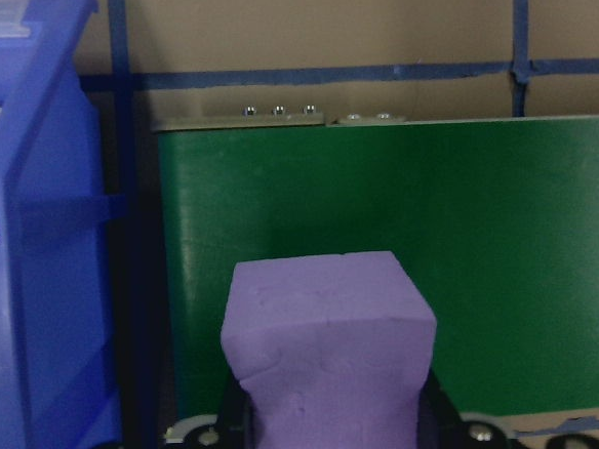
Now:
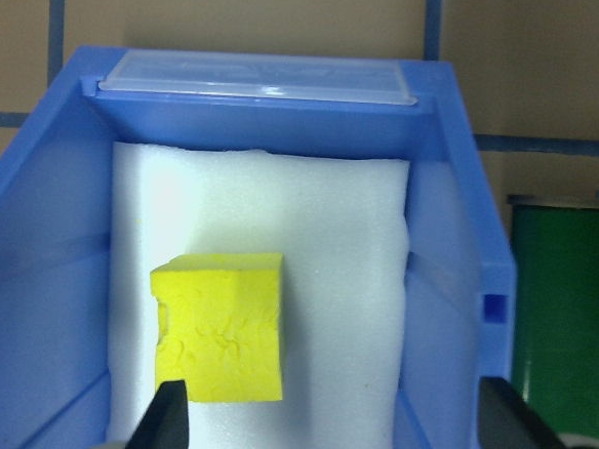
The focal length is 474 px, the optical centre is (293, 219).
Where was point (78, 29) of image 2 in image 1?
out of view
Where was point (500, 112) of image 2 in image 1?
[194, 47]
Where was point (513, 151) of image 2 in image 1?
[212, 87]
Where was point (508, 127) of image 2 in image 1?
[204, 62]
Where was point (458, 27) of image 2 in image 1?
out of view
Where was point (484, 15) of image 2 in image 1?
out of view
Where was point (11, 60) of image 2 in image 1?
out of view
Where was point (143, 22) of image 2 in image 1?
out of view
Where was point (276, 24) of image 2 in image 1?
out of view
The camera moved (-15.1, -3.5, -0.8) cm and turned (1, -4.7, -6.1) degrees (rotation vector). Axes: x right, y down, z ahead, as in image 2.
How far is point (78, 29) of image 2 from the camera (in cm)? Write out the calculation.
In image 1: out of view, so can't triangulate
Estimated depth ≈ 29.8 cm
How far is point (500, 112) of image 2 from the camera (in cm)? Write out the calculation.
In image 1: (194, 47)
Lens distortion: small
Without the rotation = (194, 47) rotated by (-1, 4.7, 6.1) degrees = (252, 51)
Parallax in x = 252 − 500 = -248 px
Pixels from centre = 252 − 293 = -41 px
Depth = (focal length × move right − pixels from centre × move ahead) / parallax = (474 × (-15.1) − (-41) × (-0.8)) / (-248) = (-7157.4 − 32.8) / (-248) = -7190.2 / (-248) = 29.0 cm
